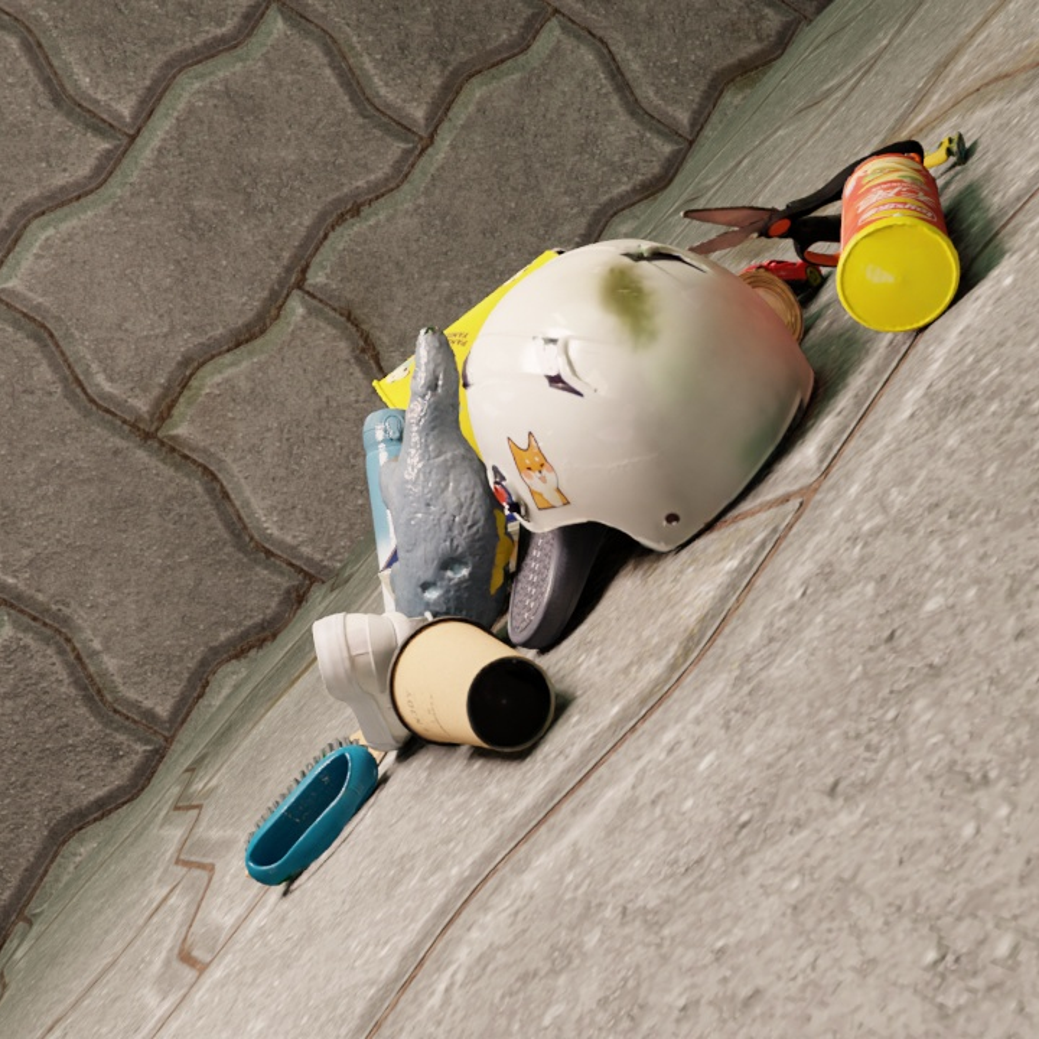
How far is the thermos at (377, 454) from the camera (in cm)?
139.0
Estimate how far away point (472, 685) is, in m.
0.850
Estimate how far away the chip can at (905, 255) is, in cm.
88.9
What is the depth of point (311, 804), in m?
1.252
